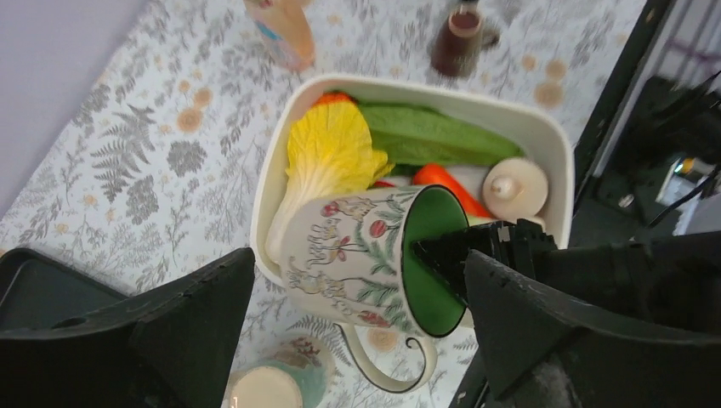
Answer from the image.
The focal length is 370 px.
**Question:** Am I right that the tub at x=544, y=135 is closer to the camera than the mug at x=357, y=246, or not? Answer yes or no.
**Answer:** no

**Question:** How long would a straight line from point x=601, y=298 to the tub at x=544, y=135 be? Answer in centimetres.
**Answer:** Roughly 29.1cm.

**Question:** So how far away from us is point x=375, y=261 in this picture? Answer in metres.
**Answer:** Point x=375, y=261 sits about 0.216m away.

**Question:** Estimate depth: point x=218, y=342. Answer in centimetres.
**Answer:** 11.0cm, roughly.

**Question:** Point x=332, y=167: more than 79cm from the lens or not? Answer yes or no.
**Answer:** no

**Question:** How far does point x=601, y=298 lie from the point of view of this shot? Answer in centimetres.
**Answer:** About 19.9cm.

